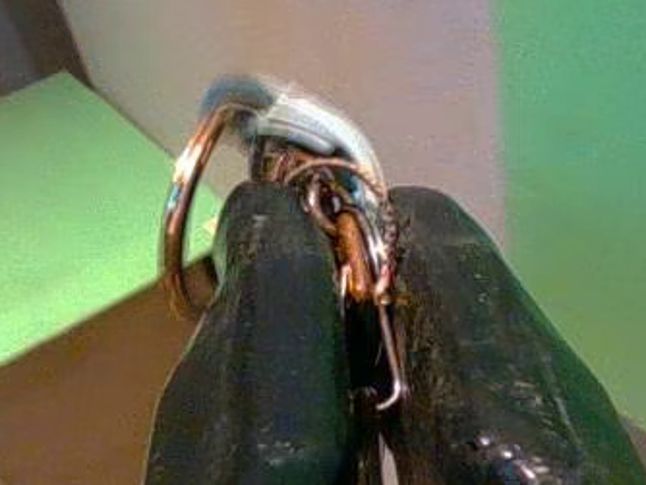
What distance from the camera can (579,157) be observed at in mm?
223

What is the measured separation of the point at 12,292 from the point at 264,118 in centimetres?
56.4

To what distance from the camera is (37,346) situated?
567 mm

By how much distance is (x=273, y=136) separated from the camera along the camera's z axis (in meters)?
0.106

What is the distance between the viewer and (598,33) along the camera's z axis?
0.639 ft

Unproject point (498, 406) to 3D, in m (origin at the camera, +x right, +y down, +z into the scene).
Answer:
(0.014, 0.013, 0.064)

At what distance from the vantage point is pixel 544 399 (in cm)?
6.5

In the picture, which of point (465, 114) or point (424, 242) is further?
point (465, 114)

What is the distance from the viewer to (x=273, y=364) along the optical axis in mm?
65

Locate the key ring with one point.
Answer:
(178, 213)

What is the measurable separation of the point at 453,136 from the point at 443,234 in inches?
8.38

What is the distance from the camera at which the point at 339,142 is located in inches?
3.98

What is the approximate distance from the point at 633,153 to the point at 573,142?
21 mm

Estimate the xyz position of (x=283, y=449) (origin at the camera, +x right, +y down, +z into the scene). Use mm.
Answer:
(-3, 16, 61)

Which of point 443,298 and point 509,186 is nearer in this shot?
point 443,298

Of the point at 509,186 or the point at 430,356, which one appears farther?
the point at 509,186

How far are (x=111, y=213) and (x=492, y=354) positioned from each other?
0.637 m

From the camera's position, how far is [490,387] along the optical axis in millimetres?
65
